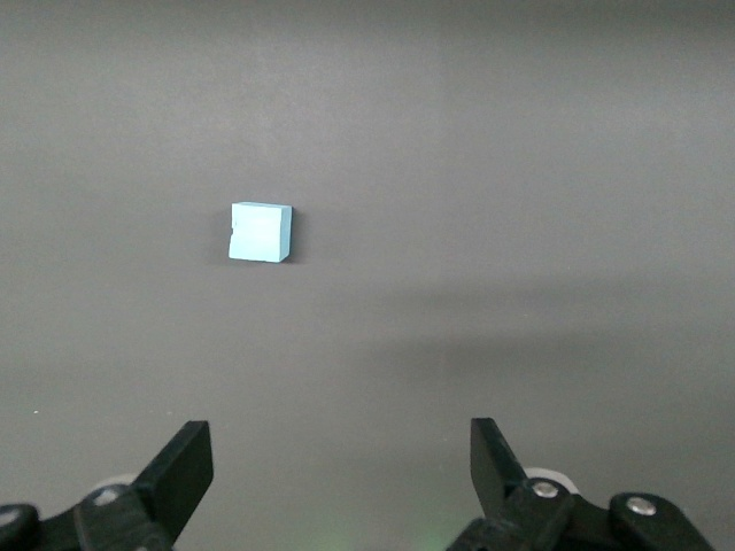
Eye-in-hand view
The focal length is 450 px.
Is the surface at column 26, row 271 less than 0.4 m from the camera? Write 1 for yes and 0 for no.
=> 0
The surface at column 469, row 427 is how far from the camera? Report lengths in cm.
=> 61.8 cm.
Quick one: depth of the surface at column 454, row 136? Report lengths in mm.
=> 536 mm.
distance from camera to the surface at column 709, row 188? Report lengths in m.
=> 0.547 m.
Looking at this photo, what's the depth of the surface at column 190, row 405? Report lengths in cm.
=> 61.3 cm.
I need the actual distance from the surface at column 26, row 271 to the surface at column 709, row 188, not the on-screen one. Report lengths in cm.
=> 87.4 cm.
